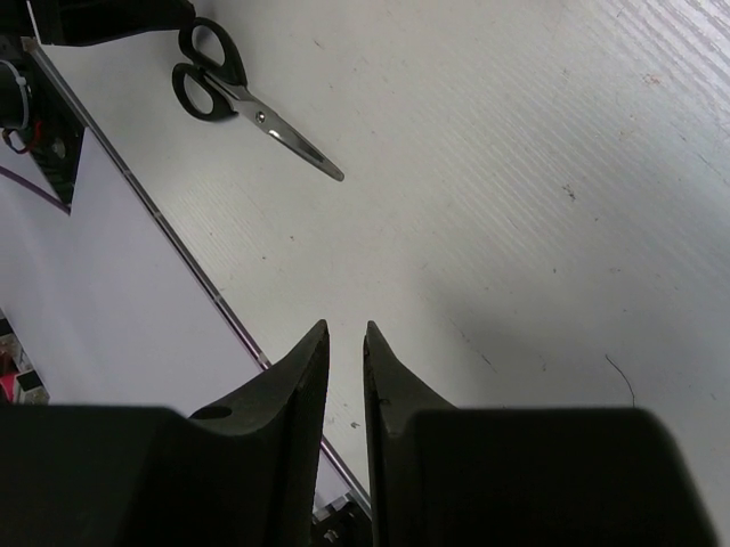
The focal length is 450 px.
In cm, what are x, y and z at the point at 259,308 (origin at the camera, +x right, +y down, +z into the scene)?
(-8.2, 2.2, 34.8)

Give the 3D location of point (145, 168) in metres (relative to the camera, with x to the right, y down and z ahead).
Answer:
(-0.191, -0.098, 0.386)

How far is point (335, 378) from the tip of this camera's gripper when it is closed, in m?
0.179

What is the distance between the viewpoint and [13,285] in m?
0.668

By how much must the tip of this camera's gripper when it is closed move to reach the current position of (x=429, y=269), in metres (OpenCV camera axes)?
(0.042, -0.023, 0.102)

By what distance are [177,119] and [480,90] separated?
0.798 feet

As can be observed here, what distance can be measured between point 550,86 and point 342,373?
0.216 meters

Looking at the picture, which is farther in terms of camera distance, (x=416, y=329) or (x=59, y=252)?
(x=59, y=252)

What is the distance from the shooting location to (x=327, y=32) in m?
0.248

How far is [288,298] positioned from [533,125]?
19.9 centimetres

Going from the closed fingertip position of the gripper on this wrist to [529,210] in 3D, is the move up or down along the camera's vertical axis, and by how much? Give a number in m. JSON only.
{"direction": "up", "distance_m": 0.050}

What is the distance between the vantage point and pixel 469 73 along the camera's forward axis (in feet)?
0.691

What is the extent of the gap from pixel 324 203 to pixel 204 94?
0.423ft

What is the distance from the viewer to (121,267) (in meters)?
0.454

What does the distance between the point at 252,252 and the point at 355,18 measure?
0.567ft

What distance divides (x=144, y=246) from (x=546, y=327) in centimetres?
36.1

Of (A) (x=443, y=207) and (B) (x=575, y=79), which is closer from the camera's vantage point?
(B) (x=575, y=79)

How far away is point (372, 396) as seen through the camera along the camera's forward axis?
8.9cm

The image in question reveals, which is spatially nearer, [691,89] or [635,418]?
[635,418]

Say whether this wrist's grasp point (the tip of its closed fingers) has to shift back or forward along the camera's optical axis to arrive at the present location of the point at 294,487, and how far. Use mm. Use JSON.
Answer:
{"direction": "back", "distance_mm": 73}

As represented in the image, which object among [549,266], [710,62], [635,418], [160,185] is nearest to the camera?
[635,418]

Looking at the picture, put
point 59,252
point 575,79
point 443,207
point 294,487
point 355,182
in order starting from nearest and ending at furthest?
point 294,487 → point 575,79 → point 443,207 → point 355,182 → point 59,252

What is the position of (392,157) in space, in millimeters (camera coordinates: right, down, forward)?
(15, -68, 246)

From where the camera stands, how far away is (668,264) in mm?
185

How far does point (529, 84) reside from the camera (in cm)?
19.7

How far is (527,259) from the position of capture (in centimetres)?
21.8

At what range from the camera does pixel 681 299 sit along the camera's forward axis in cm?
18.6
